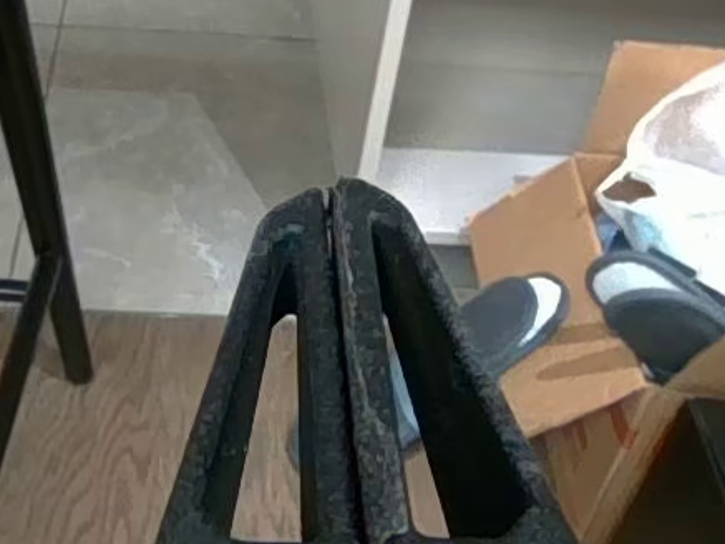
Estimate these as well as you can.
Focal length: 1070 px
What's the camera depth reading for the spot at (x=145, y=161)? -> The camera is 1.34 metres from the spot at (x=145, y=161).
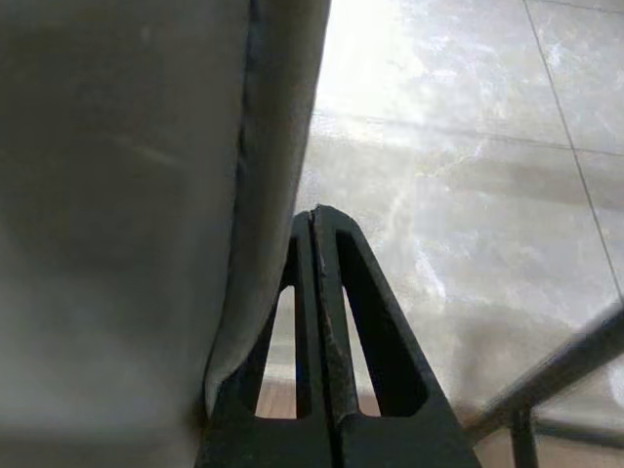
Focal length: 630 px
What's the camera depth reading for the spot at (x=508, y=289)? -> The camera is 1.06 metres from the spot at (x=508, y=289).
